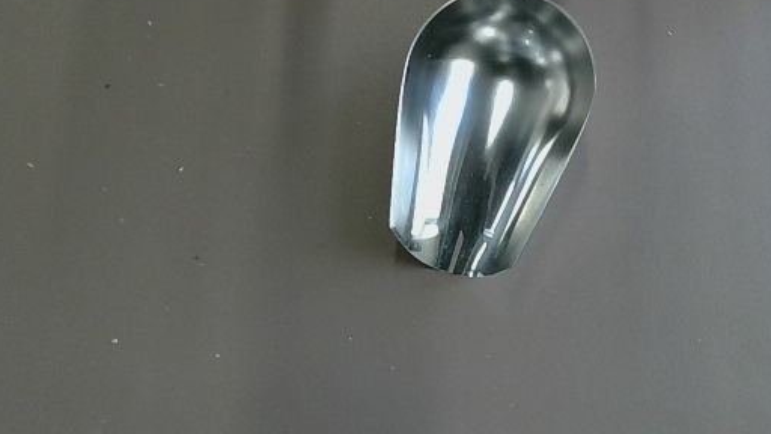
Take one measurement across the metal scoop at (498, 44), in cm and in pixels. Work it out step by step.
Actual size ≈ 8.9 cm
Edge pixels: (425, 24), (594, 72)
Size in the image = √((594 - 425)² + (72 - 24)²) = 176 px
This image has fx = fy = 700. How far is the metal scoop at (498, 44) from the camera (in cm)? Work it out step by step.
Depth = focal length × actual size / size in the image = 700 × 8.9 / 176 = 35.4 cm
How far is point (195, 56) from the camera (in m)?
0.40
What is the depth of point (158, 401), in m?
0.36
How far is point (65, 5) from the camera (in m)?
0.41
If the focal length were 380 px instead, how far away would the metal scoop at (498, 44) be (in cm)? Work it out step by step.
Depth = focal length × actual size / size in the image = 380 × 8.9 / 176 = 19.2 cm
